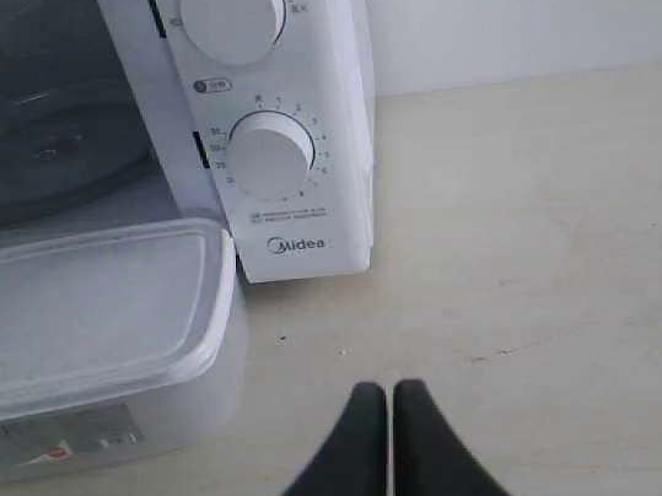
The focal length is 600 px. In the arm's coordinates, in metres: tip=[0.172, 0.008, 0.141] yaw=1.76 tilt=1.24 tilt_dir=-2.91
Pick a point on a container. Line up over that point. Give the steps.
Container: pixel (124, 337)
Spot straight below the gripper: below the image
Offset right in the image ~ -0.142 m
Offset up in the image ~ 0.140 m
Image right, in the arm's axes = (cos(yaw), sin(yaw)) = (cos(1.76), sin(1.76)) = (-0.188, 0.982)
Image up, in the arm's axes = (-sin(yaw), cos(yaw)) = (-0.982, -0.188)
Move = offset right * image right + offset up * image up = -0.142 * (-0.188, 0.982) + 0.140 * (-0.982, -0.188) = (-0.111, -0.166) m
New position = tip + move = (0.172, 0.008) + (-0.111, -0.166) = (0.061, -0.158) m
Length of the move = sqrt((-0.111)**2 + (-0.166)**2) = 0.200 m
Lined up already (within 0.02 m)? 0.200 >= 0.02, so no
